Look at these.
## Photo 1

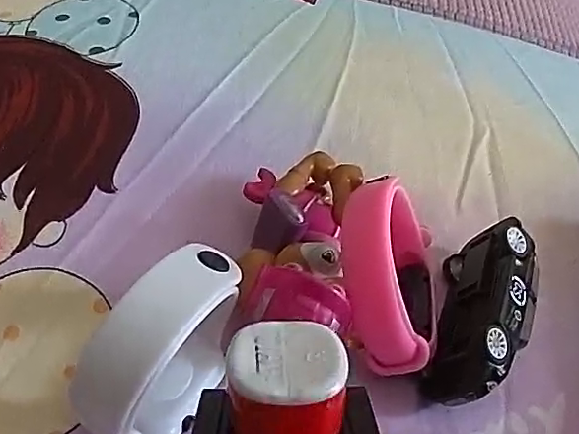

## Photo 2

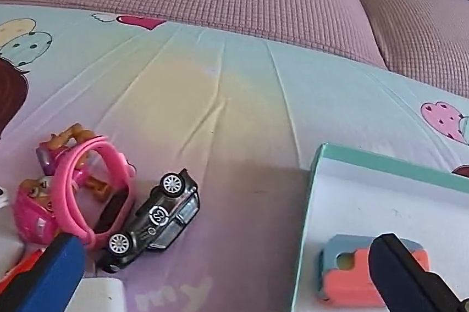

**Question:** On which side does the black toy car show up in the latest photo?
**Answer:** Left.

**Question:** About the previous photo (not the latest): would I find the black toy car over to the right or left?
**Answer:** Right.

